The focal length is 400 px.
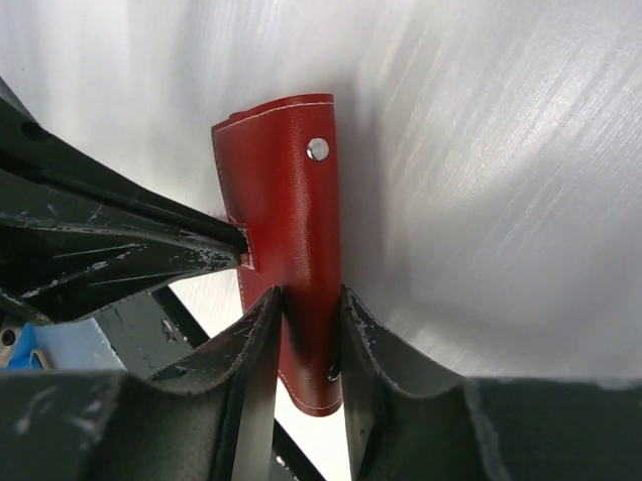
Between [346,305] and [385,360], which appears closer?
[385,360]

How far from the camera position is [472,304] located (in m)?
0.12

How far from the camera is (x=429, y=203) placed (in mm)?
121

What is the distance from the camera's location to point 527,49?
0.309ft

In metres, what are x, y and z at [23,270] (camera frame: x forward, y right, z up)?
(0.142, -0.108, -0.011)

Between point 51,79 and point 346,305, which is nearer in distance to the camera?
point 346,305

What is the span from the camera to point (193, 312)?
0.25 meters

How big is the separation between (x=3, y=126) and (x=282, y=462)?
205 millimetres

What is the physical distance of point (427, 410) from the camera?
43 millimetres

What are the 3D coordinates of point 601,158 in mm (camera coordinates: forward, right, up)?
(90, 64, 19)

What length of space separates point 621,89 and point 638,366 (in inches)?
2.58

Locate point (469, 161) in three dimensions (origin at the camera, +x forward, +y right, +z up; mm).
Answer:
(110, 41, 22)

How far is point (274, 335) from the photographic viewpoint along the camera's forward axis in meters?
0.11

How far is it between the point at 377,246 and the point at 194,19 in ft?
0.43

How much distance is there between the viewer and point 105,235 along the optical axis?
0.14 m

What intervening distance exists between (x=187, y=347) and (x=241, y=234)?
14.1 centimetres

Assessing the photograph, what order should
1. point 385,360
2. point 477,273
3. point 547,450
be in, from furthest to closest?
point 477,273
point 385,360
point 547,450

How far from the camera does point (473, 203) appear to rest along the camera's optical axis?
11.2cm

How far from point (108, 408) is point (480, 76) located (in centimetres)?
10.8

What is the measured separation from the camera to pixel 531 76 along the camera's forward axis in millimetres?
95

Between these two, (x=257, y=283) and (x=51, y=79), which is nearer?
(x=257, y=283)

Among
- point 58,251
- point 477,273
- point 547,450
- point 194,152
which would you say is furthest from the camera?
point 194,152

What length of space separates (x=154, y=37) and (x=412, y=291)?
0.585 ft
